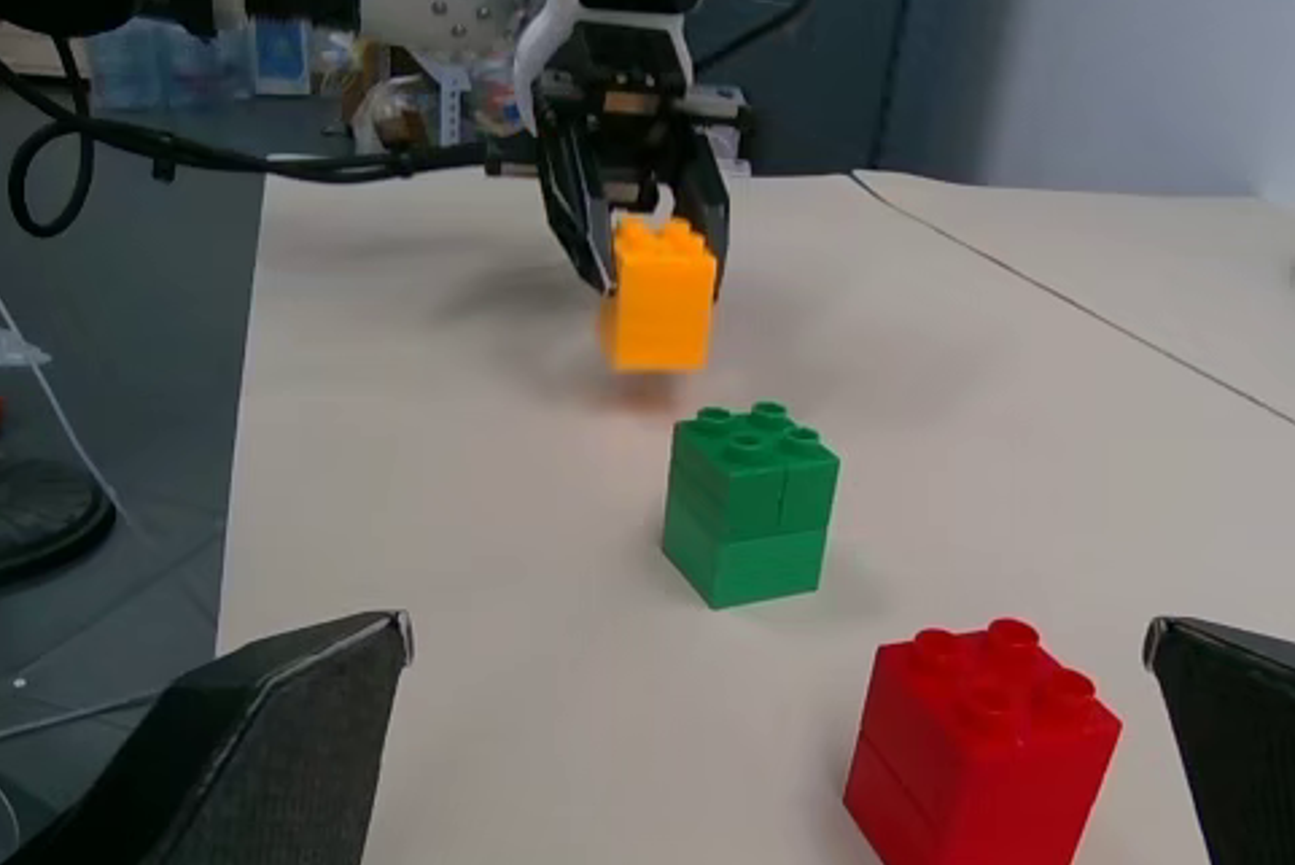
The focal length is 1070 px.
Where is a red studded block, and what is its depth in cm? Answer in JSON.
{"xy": [989, 742], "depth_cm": 16.7}
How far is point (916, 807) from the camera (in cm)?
18.0
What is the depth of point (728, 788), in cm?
20.6
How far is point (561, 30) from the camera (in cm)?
35.5
